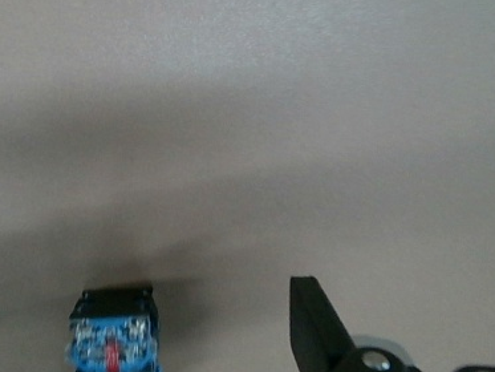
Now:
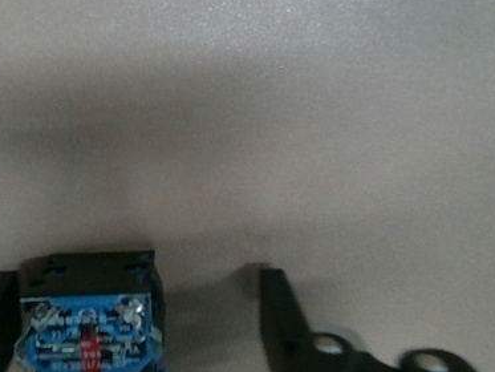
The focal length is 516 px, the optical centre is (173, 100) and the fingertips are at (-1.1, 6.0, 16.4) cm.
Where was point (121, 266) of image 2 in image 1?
[130, 298]
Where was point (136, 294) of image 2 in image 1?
[140, 316]
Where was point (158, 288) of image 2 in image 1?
[154, 313]
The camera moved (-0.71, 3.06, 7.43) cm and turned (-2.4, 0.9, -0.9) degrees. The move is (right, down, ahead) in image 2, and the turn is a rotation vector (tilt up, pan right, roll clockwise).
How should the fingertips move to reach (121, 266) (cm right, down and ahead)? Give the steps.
Match in image 1: (130, 298)
Lens distortion: small, but the shift is too small to rely on once the turn is undone
Depth by eye: about 14.5 cm
Right of the camera = (x - centre x) * depth / focal length = (121 - 173) * 14.5 / 516 = -1.5 cm
Down from the camera = (y - centre y) * depth / focal length = (266 - 100) * 14.5 / 516 = 4.7 cm
From the fingertips = (right, down, depth) - fingertips = (-1.5, 4.7, 14.5) - (-1.1, 6.0, 16.4) = (-0.4, -1.3, -1.9) cm
Would the fingertips close on that exact spot? maybe
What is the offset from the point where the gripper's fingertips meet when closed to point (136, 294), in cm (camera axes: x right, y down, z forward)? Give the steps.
Match in image 1: (140, 316)
Lens distortion: small
With the camera's turn undone = (140, 316) rotated by (2.4, -0.9, 0.9) degrees = (129, 291)
Parallax in x = 129 - 136 = -7 px, too small to triangulate
Depth by eye: about 13.1 cm
Right of the camera = (x - centre x) * depth / focal length = (136 - 173) * 13.1 / 516 = -0.9 cm
Down from the camera = (y - centre y) * depth / focal length = (294 - 100) * 13.1 / 516 = 4.9 cm
From the fingertips = (right, down, depth) - fingertips = (-0.9, 4.9, 13.1) - (-1.1, 6.0, 16.4) = (0.2, -1.1, -3.3) cm
Would the fingertips close on that exact spot? maybe
